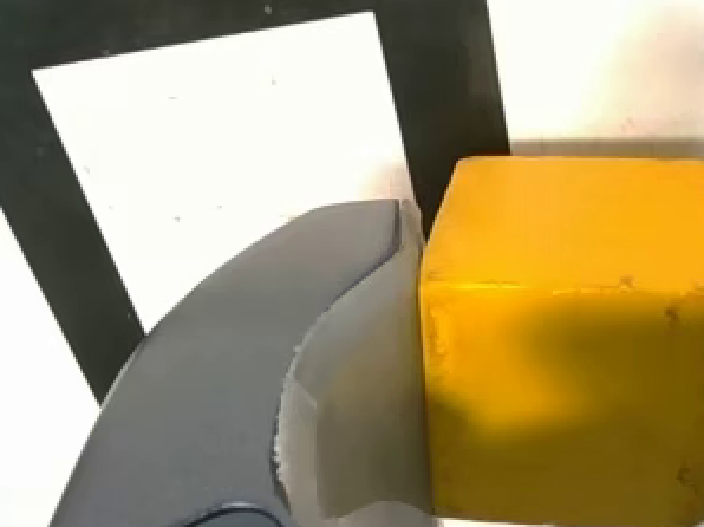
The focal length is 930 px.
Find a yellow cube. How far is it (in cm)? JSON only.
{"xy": [575, 343], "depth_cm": 11.1}
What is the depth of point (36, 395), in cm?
20.3
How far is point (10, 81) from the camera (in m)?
0.161
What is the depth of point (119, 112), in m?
0.162
